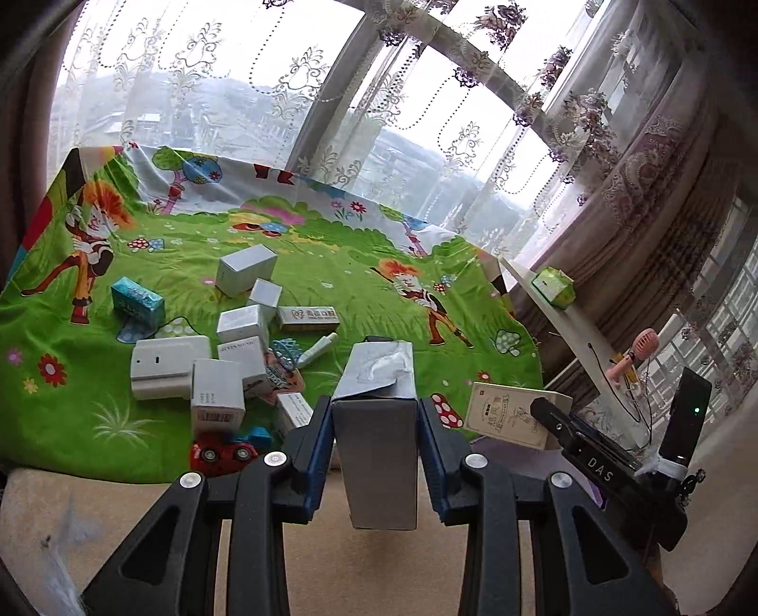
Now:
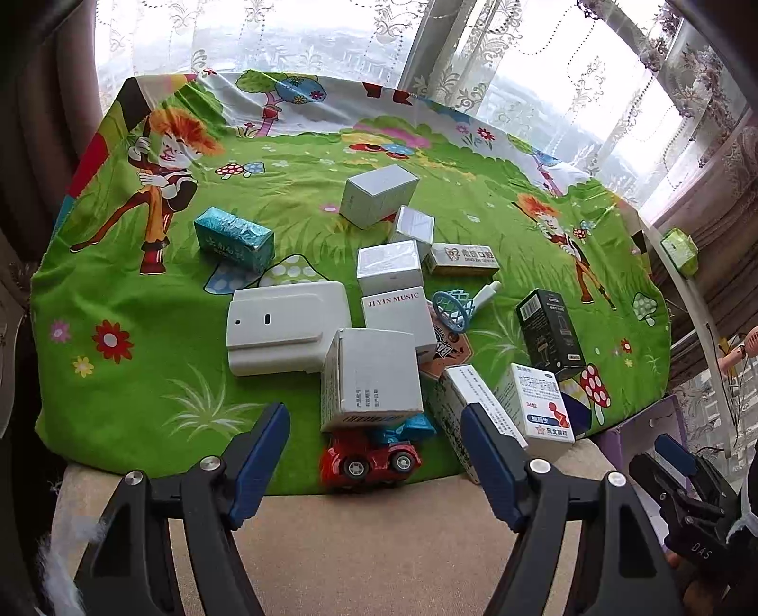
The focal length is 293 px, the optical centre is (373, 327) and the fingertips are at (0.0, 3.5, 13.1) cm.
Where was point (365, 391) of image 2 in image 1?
[206, 394]
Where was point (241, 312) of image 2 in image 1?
[141, 355]
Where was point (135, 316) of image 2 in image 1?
[67, 354]
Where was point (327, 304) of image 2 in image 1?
[195, 351]
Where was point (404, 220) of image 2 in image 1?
[256, 290]
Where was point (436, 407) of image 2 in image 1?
[276, 424]
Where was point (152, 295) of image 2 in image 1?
[80, 339]
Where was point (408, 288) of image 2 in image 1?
[248, 338]
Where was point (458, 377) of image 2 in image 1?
[285, 400]
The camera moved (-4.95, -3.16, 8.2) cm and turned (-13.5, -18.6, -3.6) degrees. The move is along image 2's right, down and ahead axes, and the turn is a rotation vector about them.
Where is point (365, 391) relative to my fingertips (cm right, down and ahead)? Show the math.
Match in image 1: (206, 394)
Lens distortion: too large to triangulate
Estimated depth ≈ 12.3 cm
Right of the camera = (x - centre x) × depth / focal length = (365 - 373) × 12.3 / 293 = -0.3 cm
Down from the camera = (y - centre y) × depth / focal length = (391 - 327) × 12.3 / 293 = 2.7 cm
Offset = (right, down, depth) - fingertips = (-0.3, 2.7, 12.3) - (0.0, 3.5, 13.1) = (-0.3, -0.8, -0.8) cm
Between the fingers? yes
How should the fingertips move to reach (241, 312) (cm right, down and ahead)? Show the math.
Match in image 1: (141, 355)
Lens distortion: too large to triangulate
Estimated depth ≈ 18.0 cm
Right of the camera ≈ -8.7 cm
Down from the camera ≈ -1.0 cm
Offset = (right, down, depth) - fingertips = (-8.7, -1.0, 18.0) - (0.0, 3.5, 13.1) = (-8.7, -4.5, 4.9) cm
Between the fingers? no
